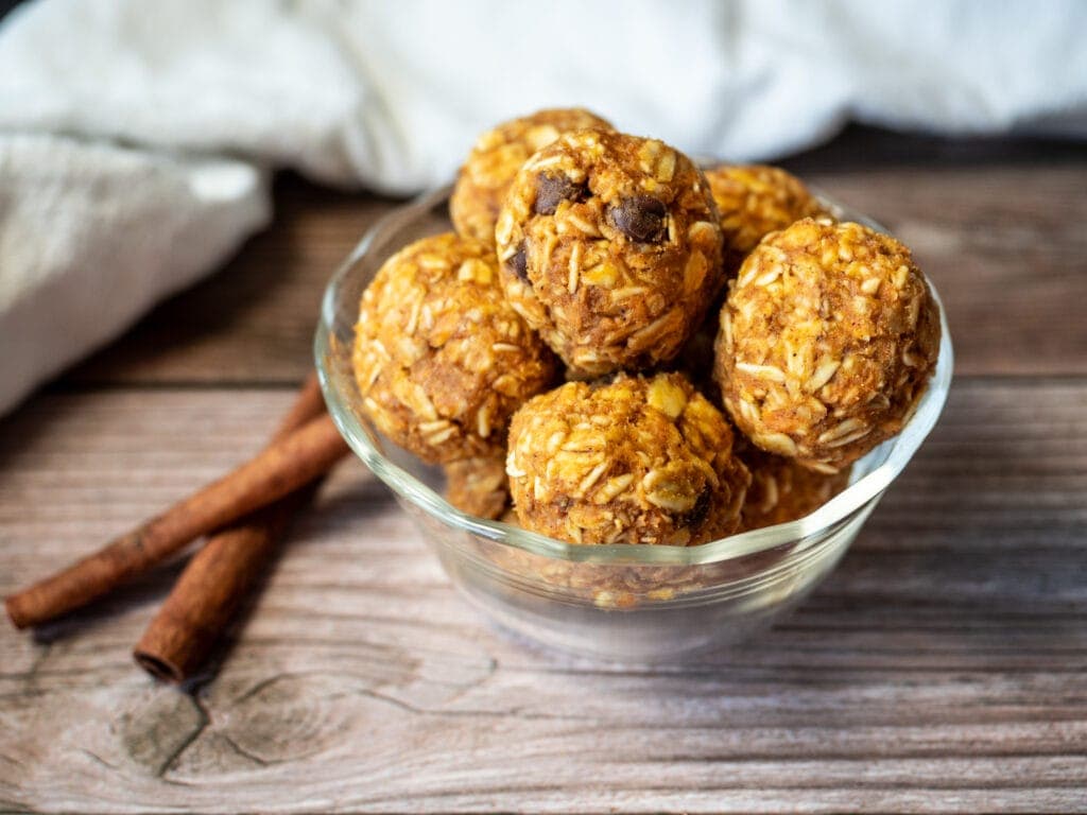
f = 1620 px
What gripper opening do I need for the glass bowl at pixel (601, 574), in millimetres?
Approximately 93 mm.
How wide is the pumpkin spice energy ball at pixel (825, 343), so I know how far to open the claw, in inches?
1.6 in
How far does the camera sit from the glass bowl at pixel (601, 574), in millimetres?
I'd say 270 mm.
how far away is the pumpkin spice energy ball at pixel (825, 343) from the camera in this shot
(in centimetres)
Estimated at 26.3 cm.
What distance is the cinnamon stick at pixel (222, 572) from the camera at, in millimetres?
The depth is 329 mm.
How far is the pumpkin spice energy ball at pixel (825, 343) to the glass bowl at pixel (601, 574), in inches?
Roughly 2.1 in.
